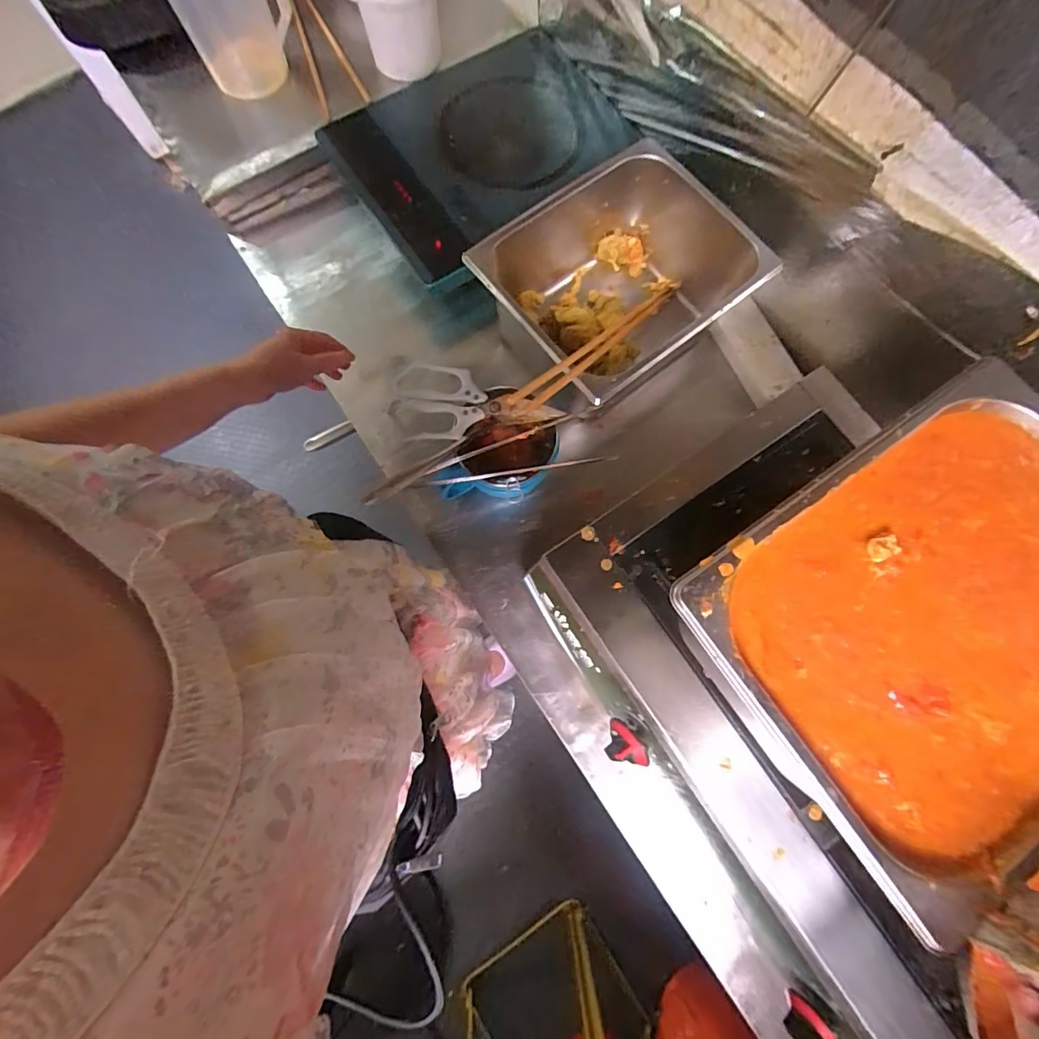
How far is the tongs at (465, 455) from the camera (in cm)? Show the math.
Opposite edges: (363, 500), (587, 411)
True size across the line of sight ≈ 30.6 cm
Apparent size = √((587 - 363)² + (500 - 411)²) = 241 px
Focal length ≈ 480 px
Depth = focal length · true size / apparent size = 480 · 30.6 / 241 = 60.9 cm
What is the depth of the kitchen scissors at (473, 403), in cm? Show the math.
Opposite edges: (390, 407), (564, 415)
True size across the line of sight ≈ 22.5 cm
Apparent size = √((564 - 390)² + (415 - 407)²) = 174 px
Depth = focal length · true size / apparent size = 480 · 22.5 / 174 = 62.1 cm
